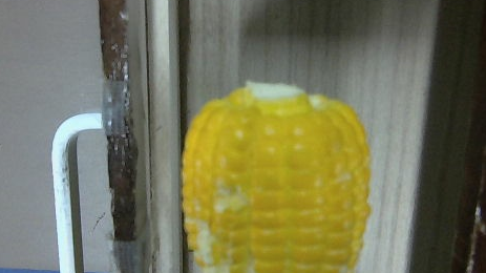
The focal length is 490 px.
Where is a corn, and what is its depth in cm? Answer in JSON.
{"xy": [274, 213], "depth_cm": 11.3}
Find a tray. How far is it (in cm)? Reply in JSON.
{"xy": [397, 77], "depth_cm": 24.3}
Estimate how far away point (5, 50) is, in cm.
35.1
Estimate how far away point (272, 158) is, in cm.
11.1
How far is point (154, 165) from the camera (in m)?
0.21
